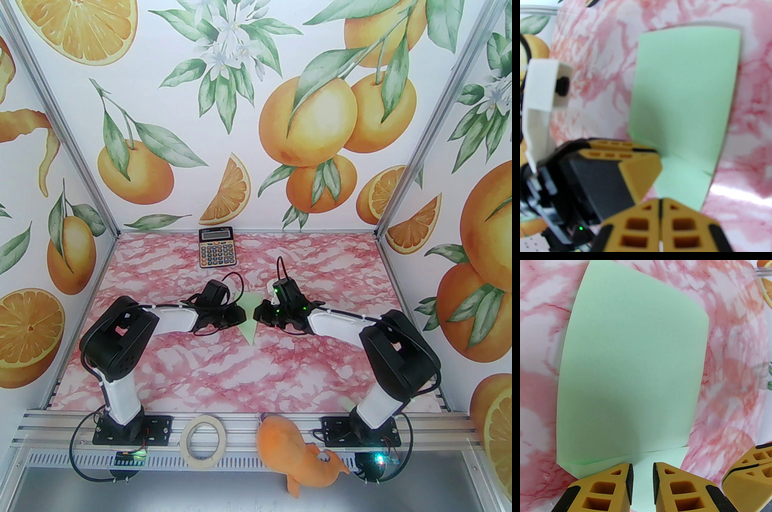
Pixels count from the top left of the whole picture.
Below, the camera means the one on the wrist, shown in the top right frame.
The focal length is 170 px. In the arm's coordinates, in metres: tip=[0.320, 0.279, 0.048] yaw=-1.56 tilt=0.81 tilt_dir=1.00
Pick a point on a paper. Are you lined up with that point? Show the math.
Paper: pixel (685, 97)
Where the gripper would land if lowered straight down: (706, 183)
Error right in the image ≈ -0.018 m
Error up in the image ≈ 0.067 m
Image right, in the arm's axes = (cos(yaw), sin(yaw)) = (cos(-1.56), sin(-1.56)) = (0.011, -1.000)
Image up, in the arm's axes = (-sin(yaw), cos(yaw)) = (1.000, 0.011)
Move = error right × image right + error up × image up = -0.018 × (0.011, -1.000) + 0.067 × (1.000, 0.011) = (0.067, 0.019) m
Goal = tip + move = (0.320, 0.279) + (0.067, 0.019) = (0.387, 0.298) m
Distance to move = √(0.067² + 0.019²) = 0.070 m
Lined up (within 0.02 m)? 0.070 ≥ 0.02, so no
